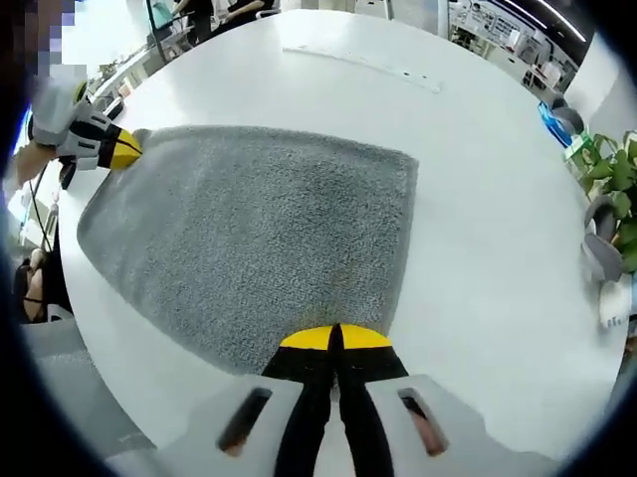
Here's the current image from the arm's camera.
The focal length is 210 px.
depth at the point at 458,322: 12.2cm
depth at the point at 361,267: 12.4cm
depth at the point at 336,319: 11.3cm
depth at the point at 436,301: 12.8cm
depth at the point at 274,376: 6.2cm
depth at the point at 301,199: 13.9cm
